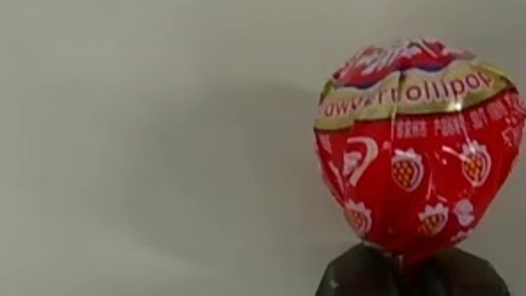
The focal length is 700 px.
The red lollipop at x=415, y=148 is approximately 2.6 cm in width.
The red lollipop at x=415, y=148 has a depth from the camera of 8.2 cm.
